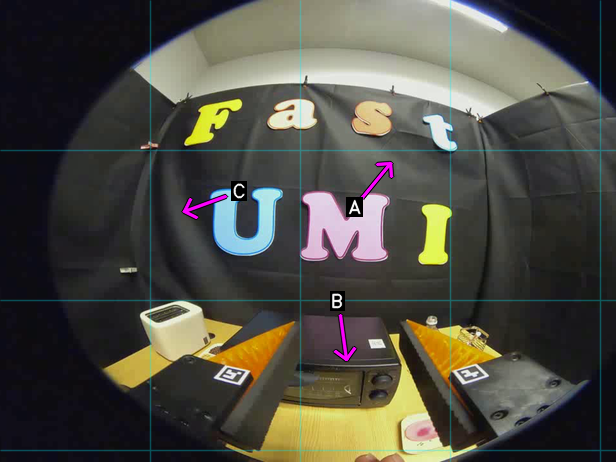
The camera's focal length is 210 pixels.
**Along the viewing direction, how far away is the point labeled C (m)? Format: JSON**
{"result_m": 0.871}

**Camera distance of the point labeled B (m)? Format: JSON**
{"result_m": 0.283}

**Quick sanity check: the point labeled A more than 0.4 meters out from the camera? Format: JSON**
{"result": true}

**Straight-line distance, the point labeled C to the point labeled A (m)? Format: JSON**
{"result_m": 1.003}

